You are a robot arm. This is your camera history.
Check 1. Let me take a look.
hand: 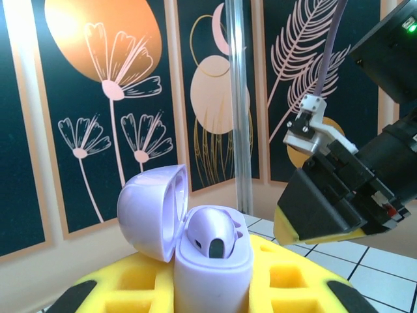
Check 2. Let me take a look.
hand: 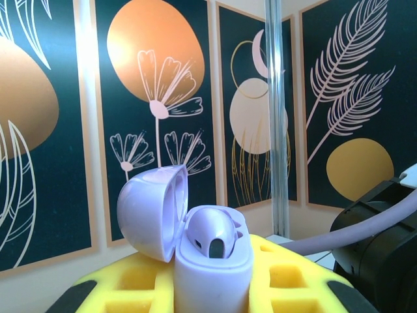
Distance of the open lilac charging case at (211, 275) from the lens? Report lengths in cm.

Around 5.7 cm.

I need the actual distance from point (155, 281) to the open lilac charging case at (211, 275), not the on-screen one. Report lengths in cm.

They're about 1.6 cm apart.

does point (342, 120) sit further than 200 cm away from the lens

no

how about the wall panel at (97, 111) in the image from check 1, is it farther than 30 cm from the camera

yes

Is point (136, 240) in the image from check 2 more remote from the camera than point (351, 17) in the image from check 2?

no

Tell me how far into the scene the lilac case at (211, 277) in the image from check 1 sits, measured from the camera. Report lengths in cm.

5.8 cm from the camera.

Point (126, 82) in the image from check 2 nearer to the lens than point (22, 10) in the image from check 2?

no

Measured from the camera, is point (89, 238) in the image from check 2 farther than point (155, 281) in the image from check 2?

yes

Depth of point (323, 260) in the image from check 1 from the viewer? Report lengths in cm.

The depth is 57.1 cm.

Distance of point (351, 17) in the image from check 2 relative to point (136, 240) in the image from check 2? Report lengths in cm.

Approximately 85.8 cm.

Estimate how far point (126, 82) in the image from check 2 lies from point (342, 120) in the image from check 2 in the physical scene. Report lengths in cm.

Roughly 60.0 cm in a straight line.

